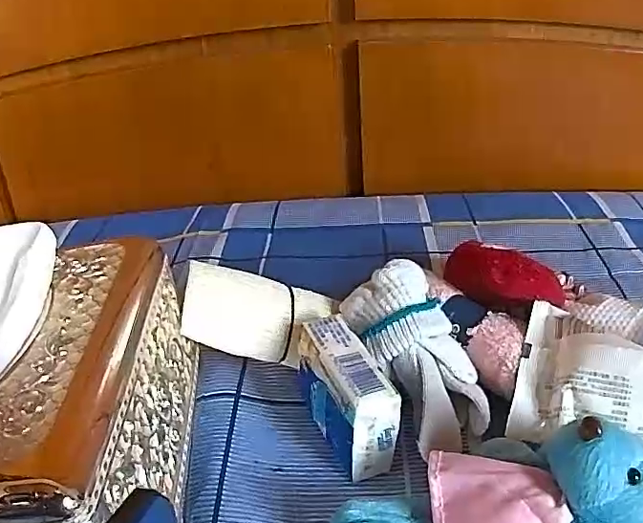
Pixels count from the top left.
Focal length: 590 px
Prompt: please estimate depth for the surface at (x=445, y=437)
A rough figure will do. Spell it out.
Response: two hundred eighty-five millimetres

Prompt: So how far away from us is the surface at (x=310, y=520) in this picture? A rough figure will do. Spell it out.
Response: two hundred fifty-seven millimetres

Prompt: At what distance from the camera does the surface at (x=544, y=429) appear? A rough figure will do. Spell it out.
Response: two hundred seventy-four millimetres

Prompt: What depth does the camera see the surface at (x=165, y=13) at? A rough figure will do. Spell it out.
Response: four hundred ninety-one millimetres

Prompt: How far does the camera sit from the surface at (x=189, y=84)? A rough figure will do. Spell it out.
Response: five hundred twenty-seven millimetres

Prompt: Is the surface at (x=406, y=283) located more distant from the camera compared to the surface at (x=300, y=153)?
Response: no

